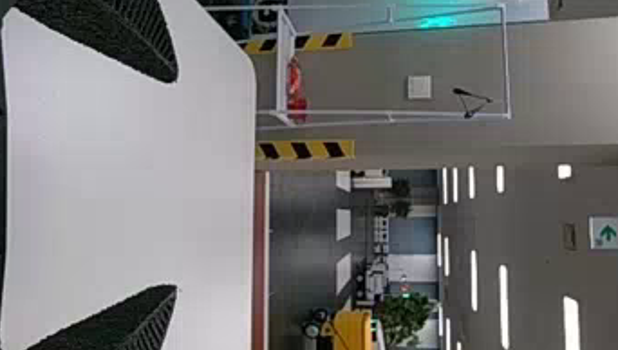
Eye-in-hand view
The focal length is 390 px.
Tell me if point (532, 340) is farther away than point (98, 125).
yep
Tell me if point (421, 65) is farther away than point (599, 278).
nope
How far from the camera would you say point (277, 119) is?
2.24 m
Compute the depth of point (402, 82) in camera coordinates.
2.15 m
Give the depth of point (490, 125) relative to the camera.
2.00 m
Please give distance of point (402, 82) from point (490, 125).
0.53 m
